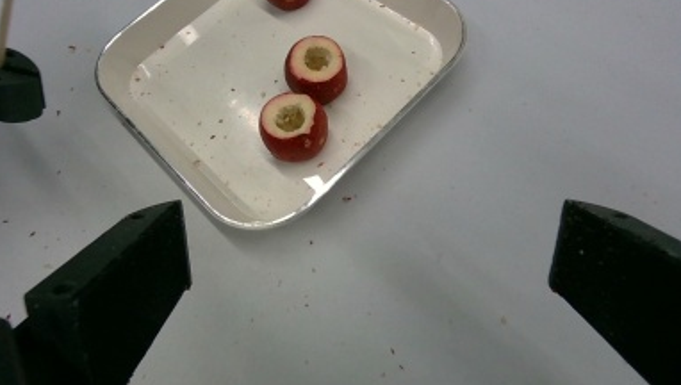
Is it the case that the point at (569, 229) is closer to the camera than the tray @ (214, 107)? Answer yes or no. yes
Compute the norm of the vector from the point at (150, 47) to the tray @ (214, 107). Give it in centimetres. 6.2
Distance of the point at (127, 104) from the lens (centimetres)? 20.3
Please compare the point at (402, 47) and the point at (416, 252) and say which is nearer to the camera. point at (416, 252)
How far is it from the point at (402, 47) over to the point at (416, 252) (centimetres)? 10.7
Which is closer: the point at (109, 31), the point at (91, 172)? point at (91, 172)
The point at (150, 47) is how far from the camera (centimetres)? 21.8
